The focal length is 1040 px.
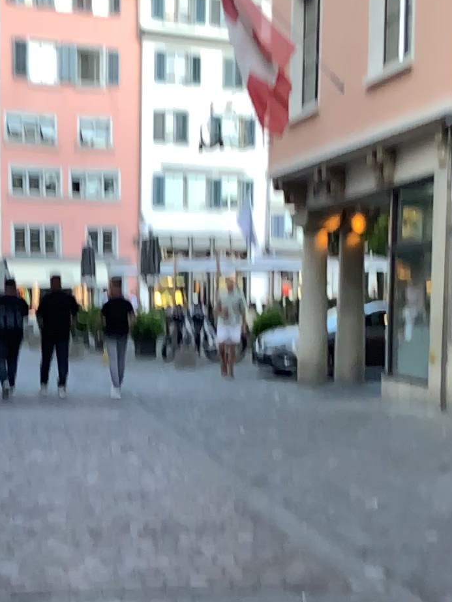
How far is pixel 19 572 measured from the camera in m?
4.17

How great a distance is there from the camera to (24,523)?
15.8 ft

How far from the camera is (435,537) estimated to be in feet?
15.8

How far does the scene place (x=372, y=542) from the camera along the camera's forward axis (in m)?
4.72

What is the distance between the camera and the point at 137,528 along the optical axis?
4.80 meters
